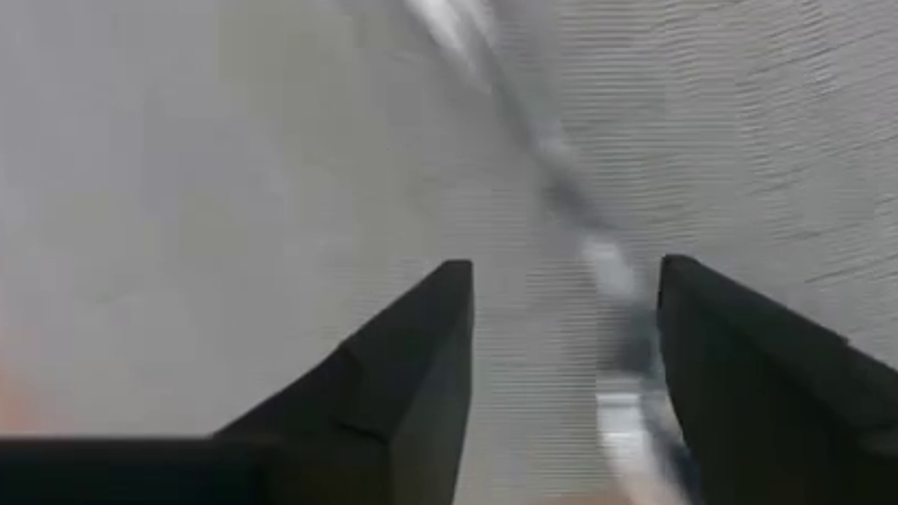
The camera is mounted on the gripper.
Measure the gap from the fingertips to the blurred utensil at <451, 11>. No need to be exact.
Approximately 5 cm.
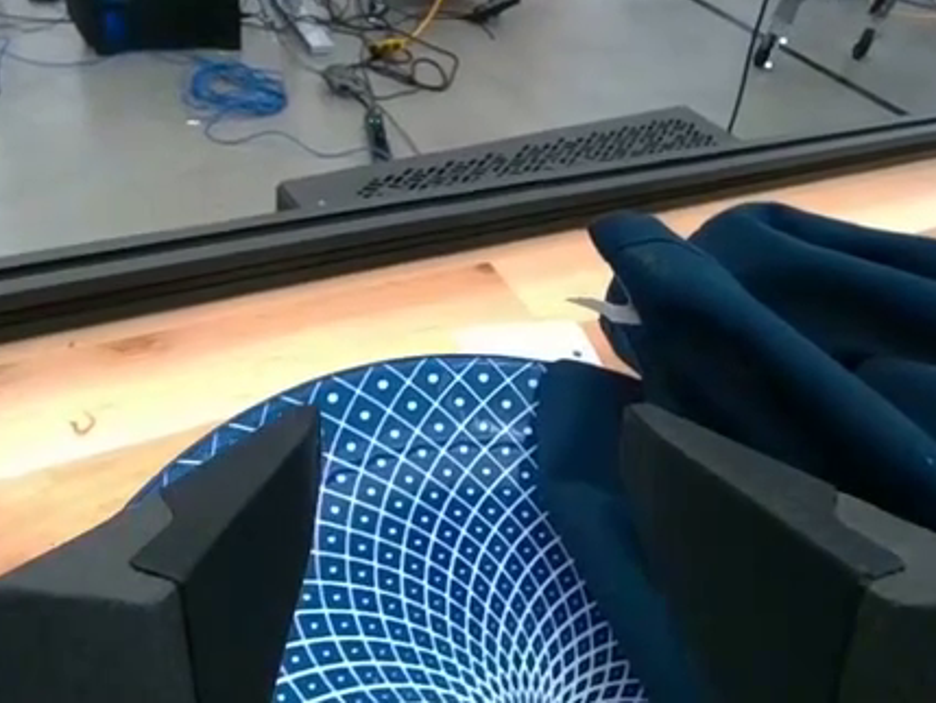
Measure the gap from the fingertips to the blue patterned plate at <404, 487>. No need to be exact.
Approximately 9 cm.
